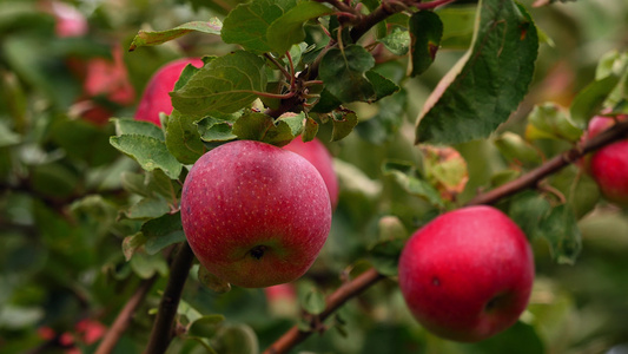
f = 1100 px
Input: Please estimate how far the apple @ (255, 214) lies from the green leaf @ (222, 85). Tell me briefly.
Output: Around 6.3cm, point to point.
Input: How far would I have to move to get from the point at (306, 203) to the point at (445, 97) in a straight line? Tell me briefly.
Output: Somewhere around 8.5cm.
Input: What's the z-distance of the green leaf @ (222, 85) from the camera? Tell me briefly.
Output: About 52.5cm.
Input: how far is the point at (282, 39) from the point at (440, 102) in real life
Tell me briefly.
Output: roughly 8.1cm
Input: How far away does the apple @ (255, 214) sit from the point where this was shot? Tell me briefly.
Output: The apple @ (255, 214) sits about 52.3cm away.
Input: How far back from the lens is the point at (282, 39)? Tell me briefly.
Output: It's roughly 51.8cm from the lens.
